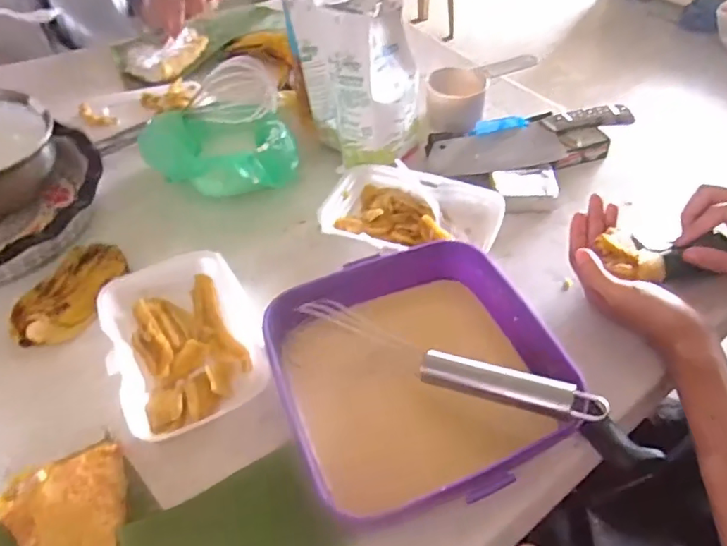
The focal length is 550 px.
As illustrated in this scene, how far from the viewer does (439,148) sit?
2.139 feet

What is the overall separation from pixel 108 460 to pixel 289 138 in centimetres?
35.6

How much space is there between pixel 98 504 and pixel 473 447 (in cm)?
26.6

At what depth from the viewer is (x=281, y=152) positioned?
0.60 meters

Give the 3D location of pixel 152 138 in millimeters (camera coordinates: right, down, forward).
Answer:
(-225, -146, 605)

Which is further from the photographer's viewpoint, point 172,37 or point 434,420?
point 172,37

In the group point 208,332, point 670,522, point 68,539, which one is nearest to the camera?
point 68,539

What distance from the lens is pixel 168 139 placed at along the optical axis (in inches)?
23.90

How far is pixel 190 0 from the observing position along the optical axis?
0.84 metres

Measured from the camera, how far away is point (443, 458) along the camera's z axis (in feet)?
1.41

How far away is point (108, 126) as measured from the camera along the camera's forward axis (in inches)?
27.79

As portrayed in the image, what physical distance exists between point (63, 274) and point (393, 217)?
0.33 m

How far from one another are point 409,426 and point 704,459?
9.16 inches

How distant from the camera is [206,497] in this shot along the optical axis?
40.6cm

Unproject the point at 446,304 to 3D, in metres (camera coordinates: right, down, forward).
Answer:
(0.073, 0.026, 0.465)

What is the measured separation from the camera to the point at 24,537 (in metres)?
0.38

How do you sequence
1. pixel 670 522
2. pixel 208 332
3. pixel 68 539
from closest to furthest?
1. pixel 68 539
2. pixel 208 332
3. pixel 670 522

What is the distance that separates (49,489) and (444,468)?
0.27m

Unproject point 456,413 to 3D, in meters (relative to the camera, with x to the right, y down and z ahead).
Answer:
(0.075, 0.111, 0.438)

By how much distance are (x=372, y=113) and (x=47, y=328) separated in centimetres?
37.0

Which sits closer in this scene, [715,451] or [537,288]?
[715,451]

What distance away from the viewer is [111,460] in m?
0.41
